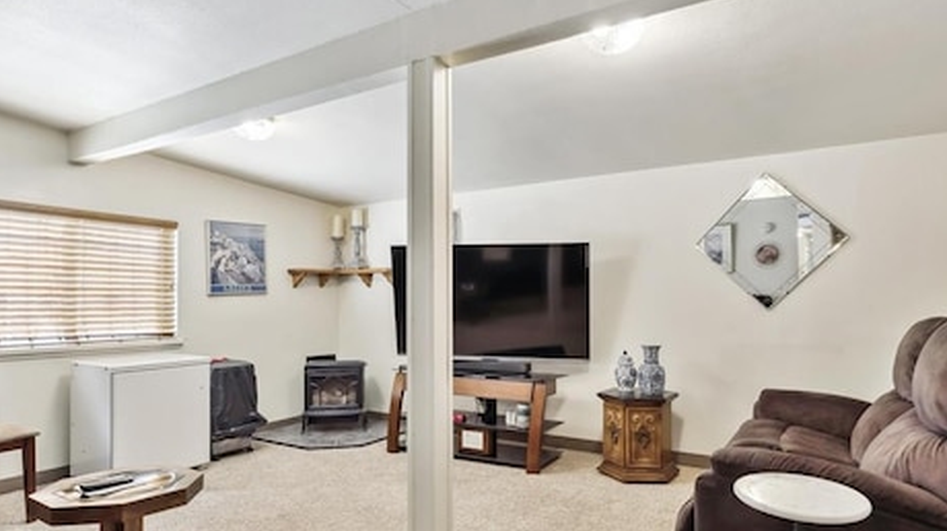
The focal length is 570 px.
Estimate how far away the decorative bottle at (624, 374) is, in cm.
390.4
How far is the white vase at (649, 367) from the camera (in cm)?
380.9
